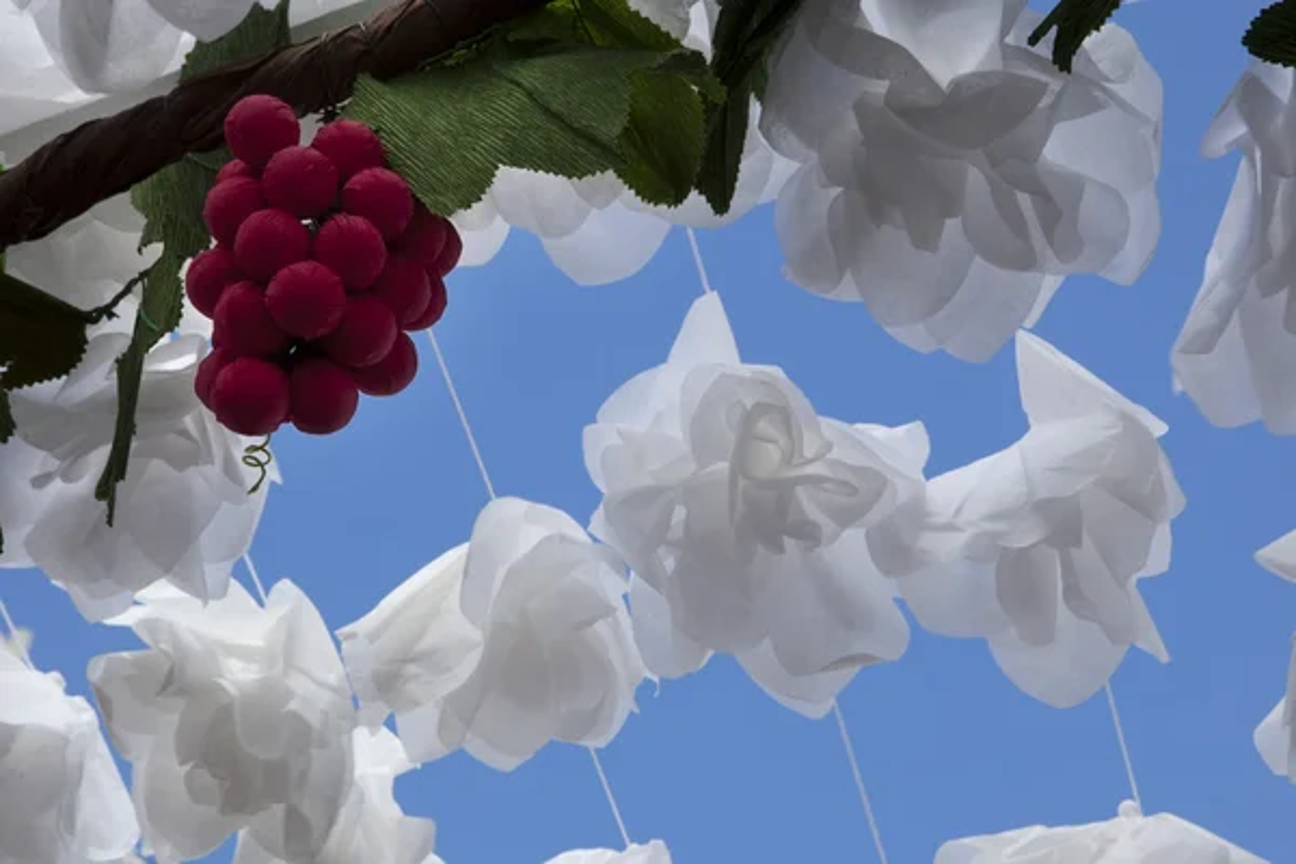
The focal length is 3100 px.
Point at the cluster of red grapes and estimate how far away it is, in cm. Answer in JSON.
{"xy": [312, 273], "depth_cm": 121.5}
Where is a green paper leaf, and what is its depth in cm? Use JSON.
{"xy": [536, 117], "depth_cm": 129.5}
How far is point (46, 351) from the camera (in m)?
1.497
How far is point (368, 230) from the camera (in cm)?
123.5
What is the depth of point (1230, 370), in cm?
134.7
